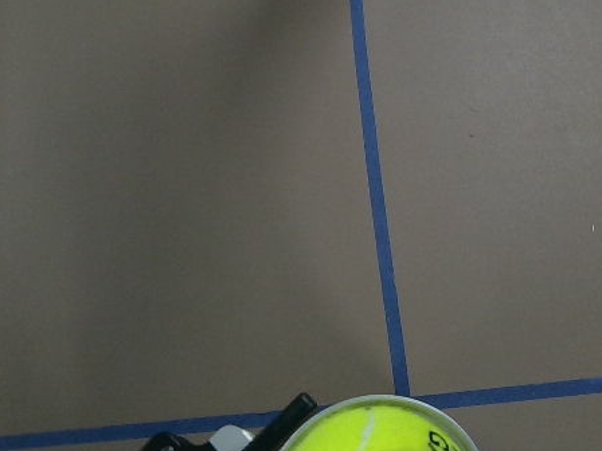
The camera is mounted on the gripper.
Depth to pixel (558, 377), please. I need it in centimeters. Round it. approx. 39cm
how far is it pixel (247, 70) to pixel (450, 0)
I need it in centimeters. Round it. approx. 17cm
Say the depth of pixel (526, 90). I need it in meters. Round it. approx. 0.45m
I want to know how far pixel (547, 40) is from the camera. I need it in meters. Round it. approx. 0.46m
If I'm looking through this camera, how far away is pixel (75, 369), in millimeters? approx. 452mm
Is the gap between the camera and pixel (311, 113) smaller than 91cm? yes
